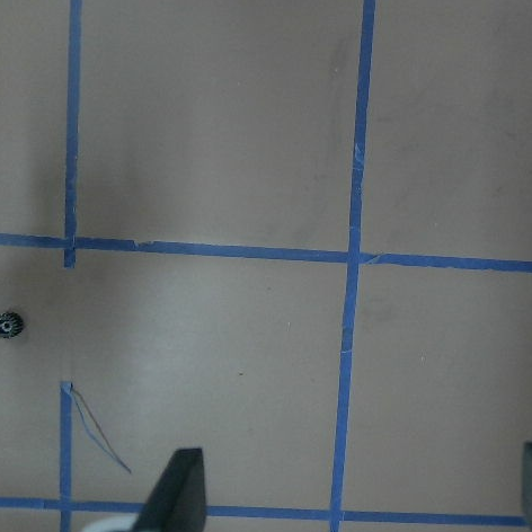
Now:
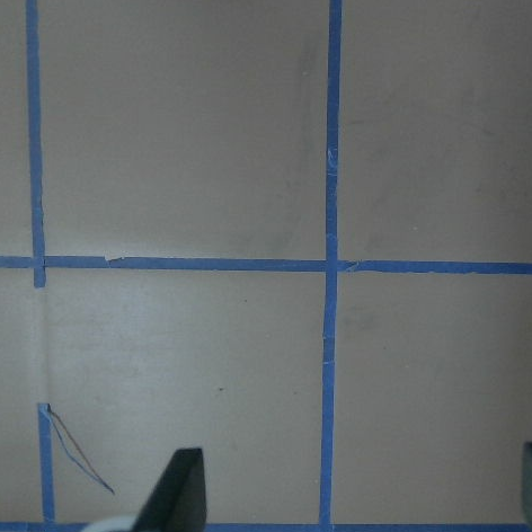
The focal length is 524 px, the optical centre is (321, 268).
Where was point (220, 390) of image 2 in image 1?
[240, 375]
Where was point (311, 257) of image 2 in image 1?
[334, 248]
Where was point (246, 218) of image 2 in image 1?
[273, 208]
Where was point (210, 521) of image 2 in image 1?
[224, 504]
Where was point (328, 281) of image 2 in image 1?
[350, 272]
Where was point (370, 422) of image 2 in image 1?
[384, 411]
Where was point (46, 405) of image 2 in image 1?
[69, 383]
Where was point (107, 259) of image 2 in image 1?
[136, 243]
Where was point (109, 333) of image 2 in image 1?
[135, 314]
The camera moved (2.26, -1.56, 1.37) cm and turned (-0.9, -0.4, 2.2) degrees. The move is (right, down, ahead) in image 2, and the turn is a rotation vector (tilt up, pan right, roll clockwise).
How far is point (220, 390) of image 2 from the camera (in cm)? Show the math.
Match in image 1: (240, 375)
Lens distortion: small
Corrected for the turn = (240, 375) rotated by (0.9, 0.4, -2.2) degrees = (248, 369)
Shift in x = 248 - 220 = 28 px
Pixels from centre = 248 - 321 = -73 px
Depth = (focal length * move right - pixels from centre * move ahead) / shift = (524 * 2.26 - (-73) * 1.37) / 28 = (1184.24 - (-100.01)) / 28 = 1284.25 / 28 = 45.9 cm
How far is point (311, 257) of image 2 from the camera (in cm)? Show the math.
Match in image 1: (334, 248)
Lens distortion: small
Corrected for the turn = (334, 248) rotated by (0.9, 0.4, -2.2) degrees = (337, 239)
Shift in x = 337 - 311 = 26 px
Pixels from centre = 337 - 321 = 16 px
Depth = (focal length * move right - pixels from centre * move ahead) / shift = (524 * 2.26 - 16 * 1.37) / 26 = (1184.24 - 21.92) / 26 = 1162.32 / 26 = 44.7 cm
